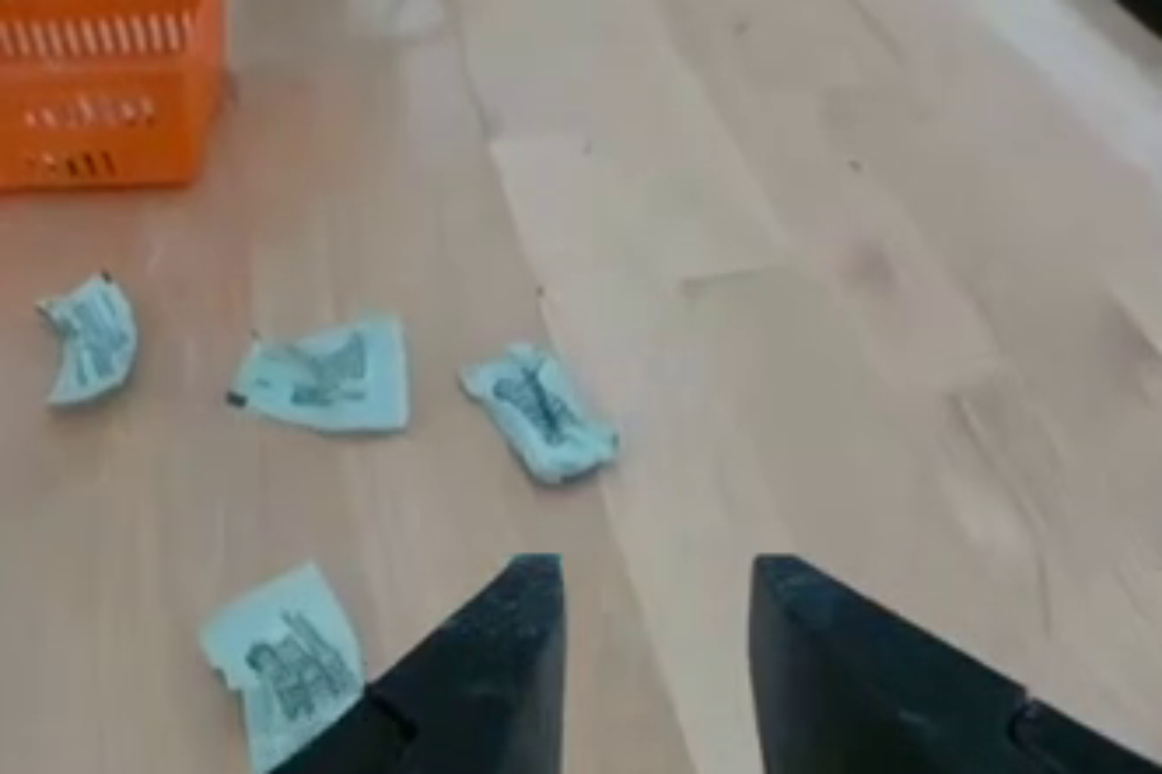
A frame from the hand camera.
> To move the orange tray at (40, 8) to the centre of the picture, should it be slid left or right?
right
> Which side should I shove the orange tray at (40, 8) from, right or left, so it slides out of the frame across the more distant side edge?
left
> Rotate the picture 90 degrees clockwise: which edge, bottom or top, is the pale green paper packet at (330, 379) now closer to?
top
